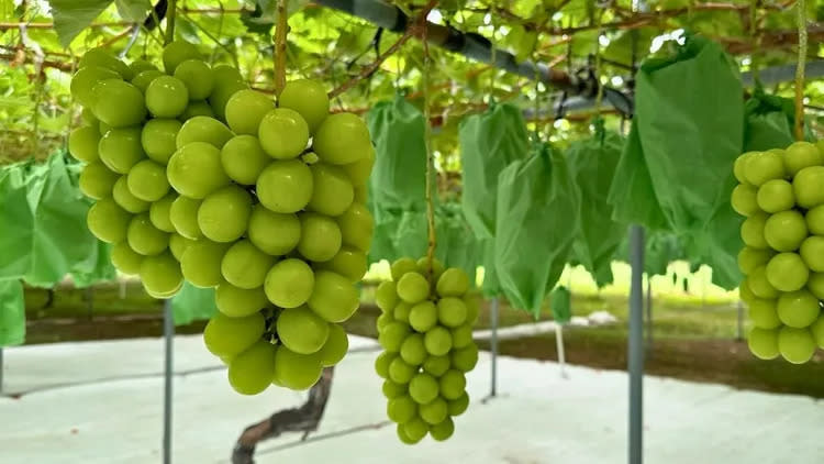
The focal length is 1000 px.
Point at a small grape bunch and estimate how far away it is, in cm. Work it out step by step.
Location: (425, 345)
Edge pixels: (416, 442), (425, 257)
Apparent size = √((425 − 416)² + (442 − 257)²) = 185 px
Physical size ≈ 19.1 cm
Depth = focal length × physical size ÷ apparent size = 1000 × 19.1 ÷ 185 = 103.2 cm
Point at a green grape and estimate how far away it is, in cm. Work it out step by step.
Location: (197, 170)
Edge pixels: (167, 167), (225, 173)
Apparent size = √((225 − 167)² + (173 − 167)²) = 58 px
Physical size ≈ 3.6 cm
Depth = focal length × physical size ÷ apparent size = 1000 × 3.6 ÷ 58 = 62.1 cm
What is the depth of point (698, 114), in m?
0.965
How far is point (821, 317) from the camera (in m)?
0.753
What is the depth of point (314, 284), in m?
0.626
